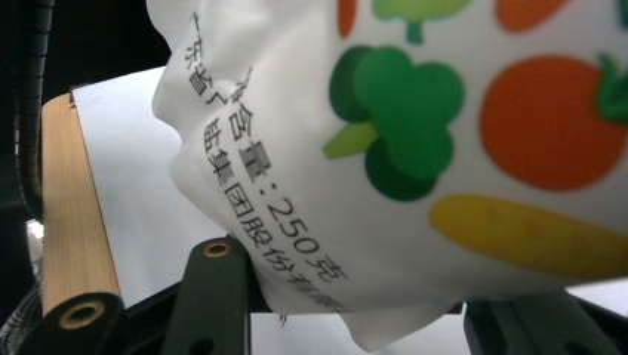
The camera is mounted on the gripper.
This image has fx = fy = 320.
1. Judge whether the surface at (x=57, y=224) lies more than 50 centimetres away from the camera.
nope
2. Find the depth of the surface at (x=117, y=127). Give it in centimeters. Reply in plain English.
In camera coordinates, the surface at (x=117, y=127) has a depth of 26.0 centimetres.
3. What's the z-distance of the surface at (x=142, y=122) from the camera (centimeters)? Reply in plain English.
Looking through the camera, the surface at (x=142, y=122) is about 26.3 centimetres away.
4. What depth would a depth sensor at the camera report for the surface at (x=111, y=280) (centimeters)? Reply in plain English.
The distance between the lens and the surface at (x=111, y=280) is 17.1 centimetres.
